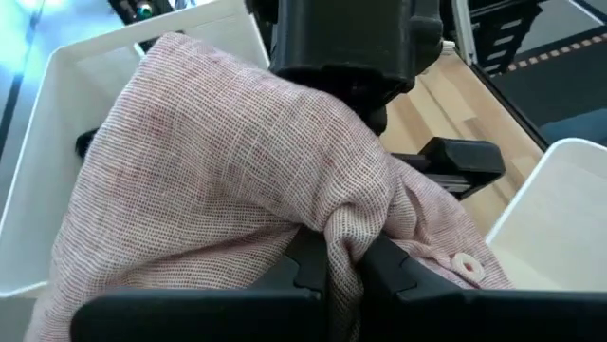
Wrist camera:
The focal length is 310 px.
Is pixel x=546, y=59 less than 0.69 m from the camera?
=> no
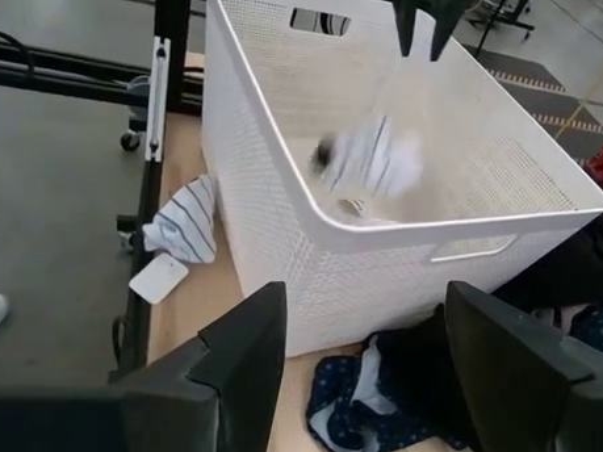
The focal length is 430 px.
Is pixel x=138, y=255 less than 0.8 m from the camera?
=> yes
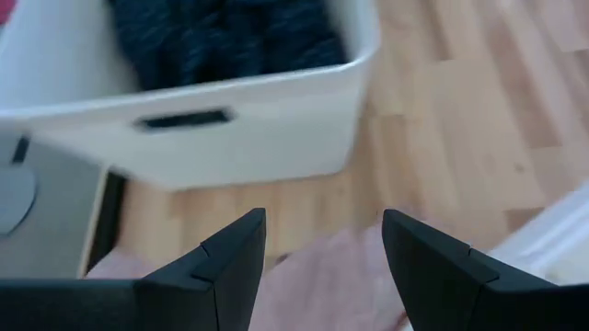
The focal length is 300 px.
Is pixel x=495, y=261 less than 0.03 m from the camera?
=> no
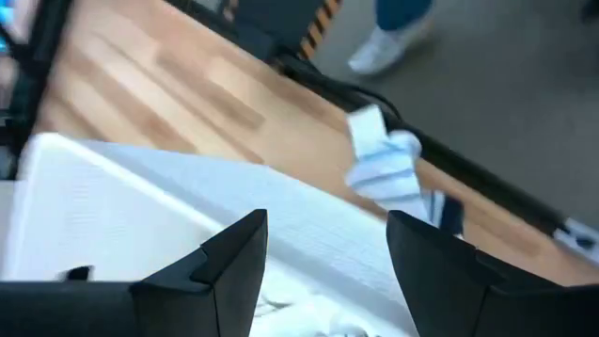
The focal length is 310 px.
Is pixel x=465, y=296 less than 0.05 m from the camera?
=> no
